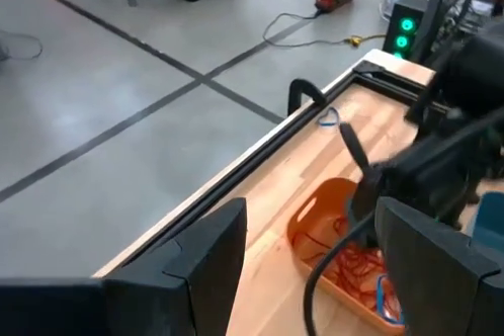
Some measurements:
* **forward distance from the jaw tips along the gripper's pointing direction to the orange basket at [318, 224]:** 35.3cm
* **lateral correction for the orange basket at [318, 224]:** right
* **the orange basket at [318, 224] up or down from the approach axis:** down
